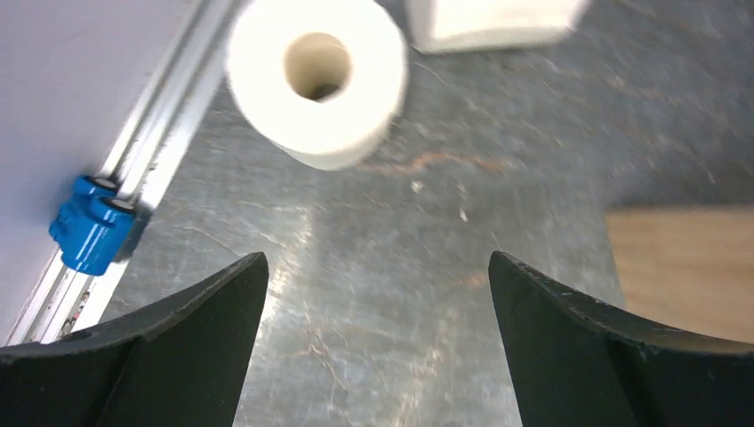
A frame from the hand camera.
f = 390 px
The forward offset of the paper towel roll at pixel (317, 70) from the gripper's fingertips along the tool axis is 14.8 cm.
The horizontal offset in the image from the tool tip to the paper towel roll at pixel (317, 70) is 3.9 cm left.
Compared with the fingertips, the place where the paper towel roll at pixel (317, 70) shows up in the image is higher.
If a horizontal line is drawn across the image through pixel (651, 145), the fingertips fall below it.
